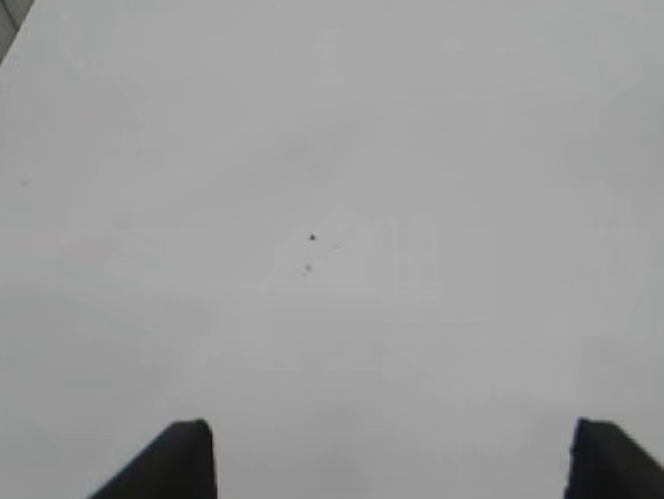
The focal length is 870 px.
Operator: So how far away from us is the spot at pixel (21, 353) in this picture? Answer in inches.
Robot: 17.2 in
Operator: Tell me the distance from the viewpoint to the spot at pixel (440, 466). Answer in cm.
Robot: 37.6 cm
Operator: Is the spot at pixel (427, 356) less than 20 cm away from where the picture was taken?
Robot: no
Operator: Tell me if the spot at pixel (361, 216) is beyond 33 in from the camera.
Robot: no
